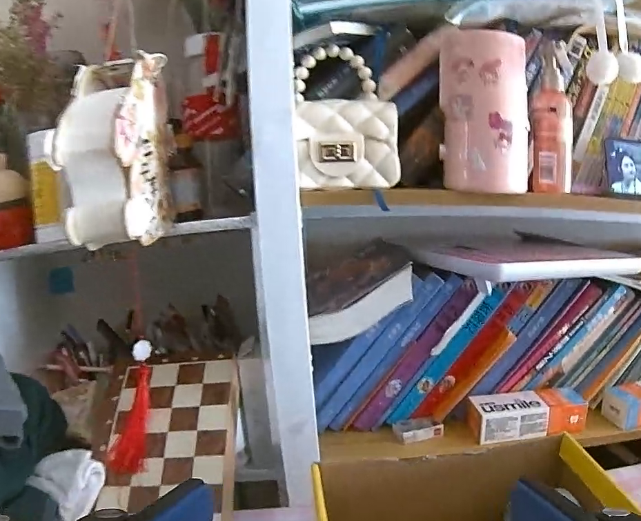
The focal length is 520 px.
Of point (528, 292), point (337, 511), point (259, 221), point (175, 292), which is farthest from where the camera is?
point (175, 292)

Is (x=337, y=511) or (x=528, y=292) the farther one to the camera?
(x=528, y=292)

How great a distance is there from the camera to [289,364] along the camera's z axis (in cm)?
49.1

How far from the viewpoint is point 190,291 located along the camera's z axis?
762mm

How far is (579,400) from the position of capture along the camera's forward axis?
56.1 centimetres

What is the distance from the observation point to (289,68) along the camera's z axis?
17.53 inches

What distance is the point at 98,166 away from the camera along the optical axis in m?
0.398

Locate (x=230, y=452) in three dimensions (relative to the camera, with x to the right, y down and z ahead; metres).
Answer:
(-0.090, 0.182, 0.467)

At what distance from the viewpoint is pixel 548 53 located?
1.607ft

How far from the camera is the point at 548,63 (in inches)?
19.35

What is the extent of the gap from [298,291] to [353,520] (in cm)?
21.5

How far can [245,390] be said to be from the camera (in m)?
0.578

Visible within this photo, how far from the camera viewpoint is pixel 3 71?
1.795 feet

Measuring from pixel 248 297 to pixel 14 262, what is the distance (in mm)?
361

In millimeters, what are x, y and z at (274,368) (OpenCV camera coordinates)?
(-45, 103, 489)

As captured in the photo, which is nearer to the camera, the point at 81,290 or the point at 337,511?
the point at 337,511

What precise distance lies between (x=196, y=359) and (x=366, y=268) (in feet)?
0.737

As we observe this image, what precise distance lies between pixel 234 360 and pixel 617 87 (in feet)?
1.857

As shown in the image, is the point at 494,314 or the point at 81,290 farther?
the point at 81,290

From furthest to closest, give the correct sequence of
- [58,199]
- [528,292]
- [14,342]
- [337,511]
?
[14,342]
[528,292]
[58,199]
[337,511]

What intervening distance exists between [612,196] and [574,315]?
16.0cm

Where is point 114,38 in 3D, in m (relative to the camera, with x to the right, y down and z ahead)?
(-0.280, -0.311, 0.619)

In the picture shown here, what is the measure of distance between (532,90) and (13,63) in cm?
61.9
